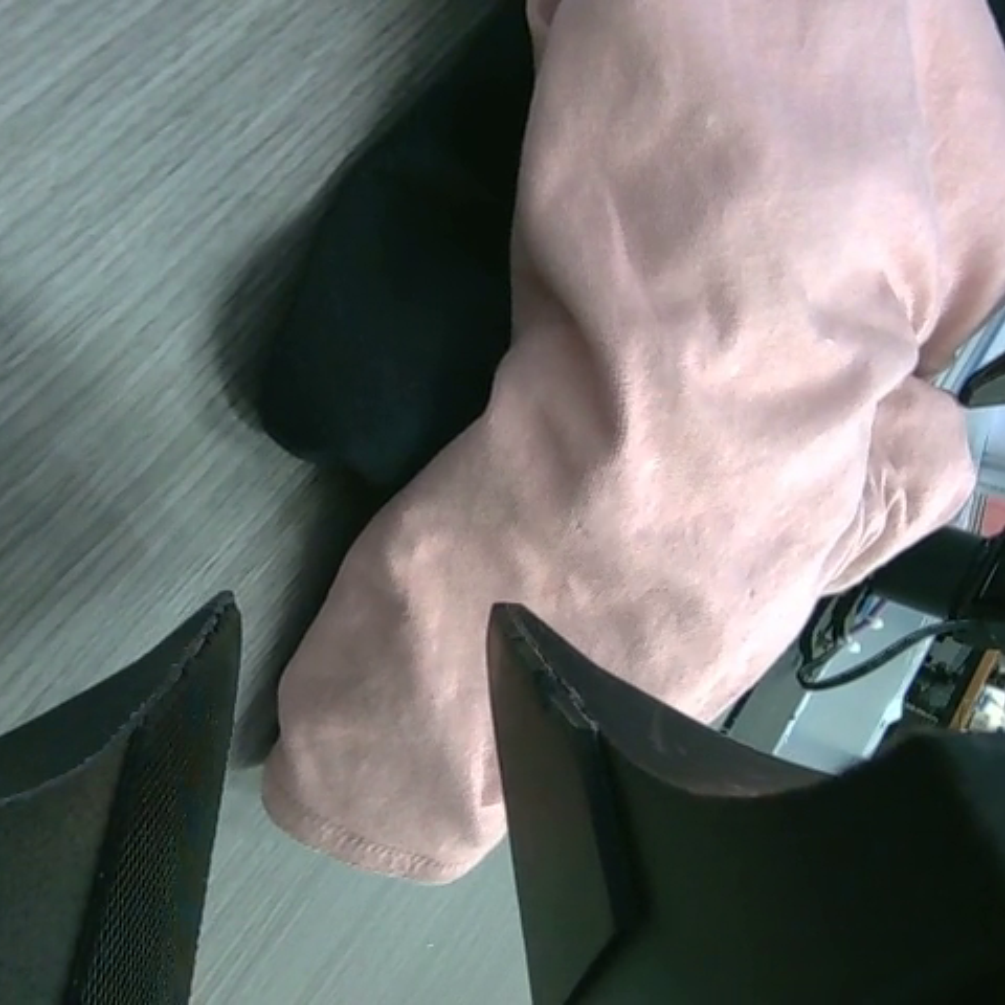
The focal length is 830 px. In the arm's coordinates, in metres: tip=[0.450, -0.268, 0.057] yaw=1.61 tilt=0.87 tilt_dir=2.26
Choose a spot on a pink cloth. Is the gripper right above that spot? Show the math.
Pink cloth: pixel (784, 199)
Where the gripper would land: (242, 540)
Offset right in the image ≈ 0.083 m
Offset up in the image ≈ 0.069 m
Image right, in the arm's axes = (cos(yaw), sin(yaw)) = (cos(1.61), sin(1.61)) = (-0.039, 0.999)
Image up, in the arm's axes = (-sin(yaw), cos(yaw)) = (-0.999, -0.039)
Move = offset right × image right + offset up × image up = 0.083 × (-0.039, 0.999) + 0.069 × (-0.999, -0.039) = (-0.072, 0.080) m
Target = tip + move = (0.450, -0.268) + (-0.072, 0.080) = (0.378, -0.188) m
Length of the move = √((-0.072)² + 0.080²) = 0.108 m
Lined up (within 0.02 m)? 0.108 ≥ 0.02, so no
